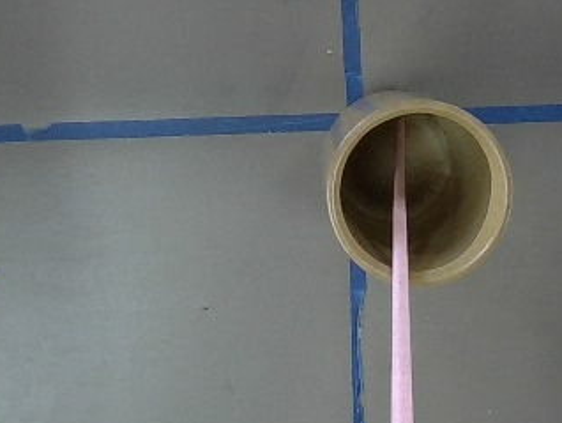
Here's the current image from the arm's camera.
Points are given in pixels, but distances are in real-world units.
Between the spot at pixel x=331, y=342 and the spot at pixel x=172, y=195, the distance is 0.130 m.
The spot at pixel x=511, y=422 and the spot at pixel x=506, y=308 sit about 0.075 m from each other.
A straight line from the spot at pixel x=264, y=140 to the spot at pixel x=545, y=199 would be 0.169 m long.
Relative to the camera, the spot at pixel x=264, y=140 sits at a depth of 0.478 m.
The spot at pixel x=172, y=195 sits 0.486 m from the camera.
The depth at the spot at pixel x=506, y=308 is 0.490 m.
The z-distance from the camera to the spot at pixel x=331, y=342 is 0.499 m.
